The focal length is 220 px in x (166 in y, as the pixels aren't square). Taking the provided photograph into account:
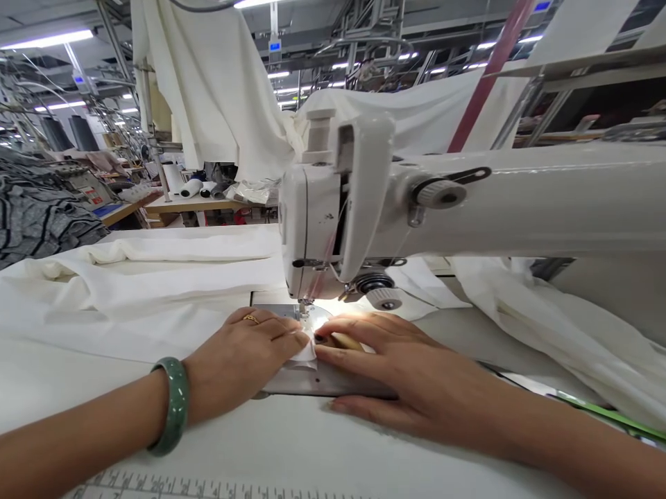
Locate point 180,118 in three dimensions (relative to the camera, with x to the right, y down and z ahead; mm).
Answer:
(-423, -521, 521)

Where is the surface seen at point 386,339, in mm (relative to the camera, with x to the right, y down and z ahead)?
(40, 98, 210)

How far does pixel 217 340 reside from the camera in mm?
164

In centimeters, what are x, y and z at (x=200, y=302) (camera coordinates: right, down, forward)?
(-16.8, 9.7, 25.0)

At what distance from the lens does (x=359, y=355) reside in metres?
0.201

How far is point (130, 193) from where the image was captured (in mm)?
663

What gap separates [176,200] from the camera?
2.447 ft

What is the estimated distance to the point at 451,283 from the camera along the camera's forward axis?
1.210 ft

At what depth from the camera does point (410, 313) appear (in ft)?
0.970

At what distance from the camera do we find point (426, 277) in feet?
1.225

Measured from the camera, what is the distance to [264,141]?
0.745m

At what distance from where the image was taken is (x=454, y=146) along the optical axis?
24.75 inches
